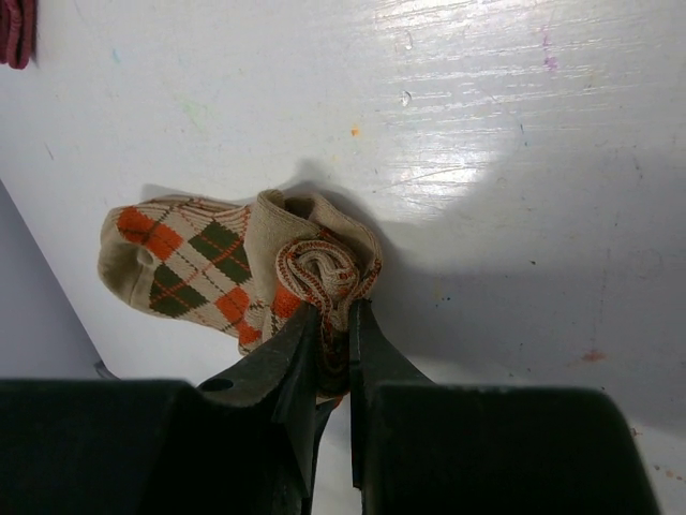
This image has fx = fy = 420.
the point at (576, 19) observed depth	3.2 in.
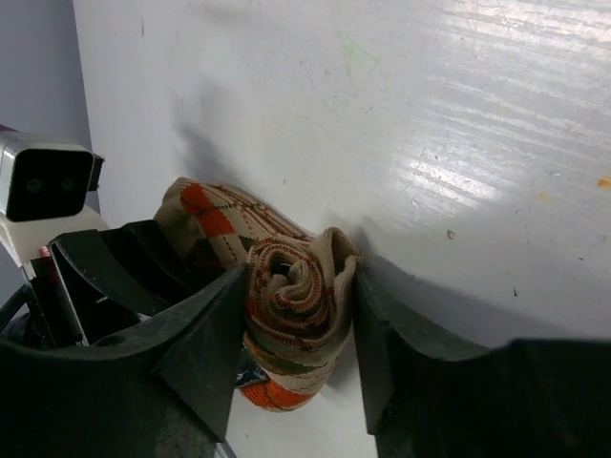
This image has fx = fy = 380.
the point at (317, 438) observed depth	8.3 in.
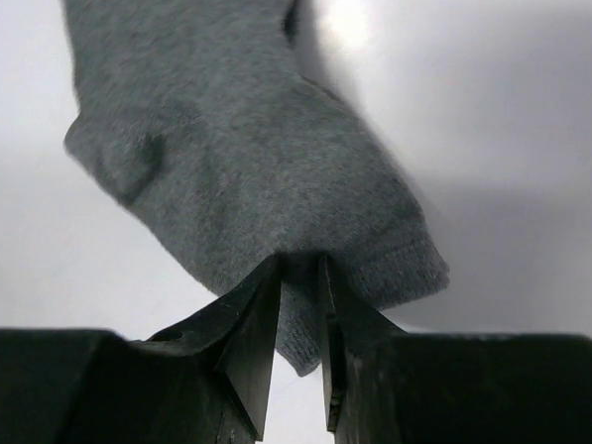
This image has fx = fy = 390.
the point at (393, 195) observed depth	5.3 in.
